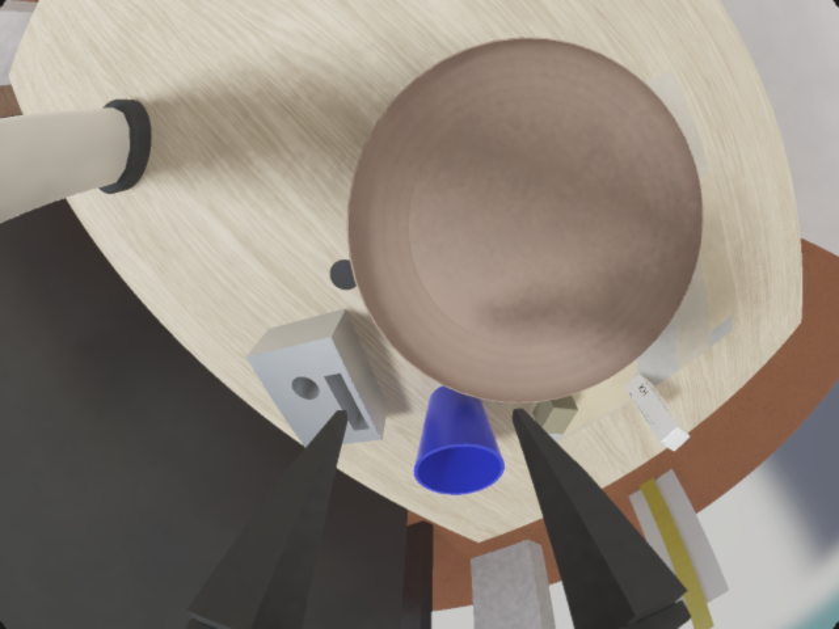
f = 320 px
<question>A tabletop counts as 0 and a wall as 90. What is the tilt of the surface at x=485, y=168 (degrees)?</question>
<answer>0°.</answer>
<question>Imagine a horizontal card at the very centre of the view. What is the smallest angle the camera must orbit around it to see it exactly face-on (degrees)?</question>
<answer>27°.</answer>
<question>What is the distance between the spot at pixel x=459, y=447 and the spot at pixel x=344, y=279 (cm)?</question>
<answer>17.8 cm.</answer>
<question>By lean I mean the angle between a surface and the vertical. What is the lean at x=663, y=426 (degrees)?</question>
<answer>0°.</answer>
